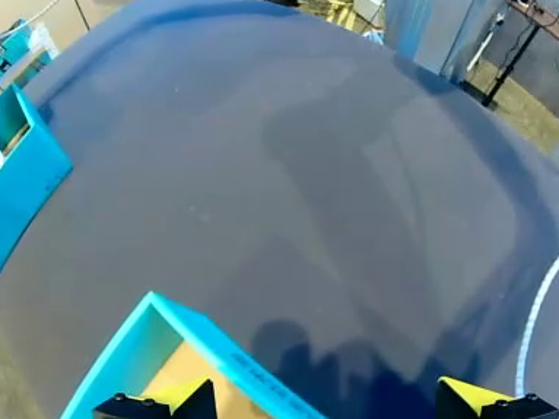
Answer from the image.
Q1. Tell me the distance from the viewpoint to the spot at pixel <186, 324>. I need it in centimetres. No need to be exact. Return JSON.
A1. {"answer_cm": 24}

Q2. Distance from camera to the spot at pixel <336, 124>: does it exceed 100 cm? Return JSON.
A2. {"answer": false}

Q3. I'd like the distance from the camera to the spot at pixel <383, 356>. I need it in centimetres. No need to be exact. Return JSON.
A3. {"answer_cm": 33}

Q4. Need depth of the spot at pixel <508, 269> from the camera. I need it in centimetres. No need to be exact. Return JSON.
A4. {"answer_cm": 37}

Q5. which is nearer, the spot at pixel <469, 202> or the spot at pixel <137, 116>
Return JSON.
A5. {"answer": "spot at pixel <469, 202>"}

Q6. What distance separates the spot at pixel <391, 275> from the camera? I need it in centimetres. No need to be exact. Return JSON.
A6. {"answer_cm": 38}

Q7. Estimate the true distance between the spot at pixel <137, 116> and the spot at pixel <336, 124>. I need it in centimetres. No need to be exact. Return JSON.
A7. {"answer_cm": 38}

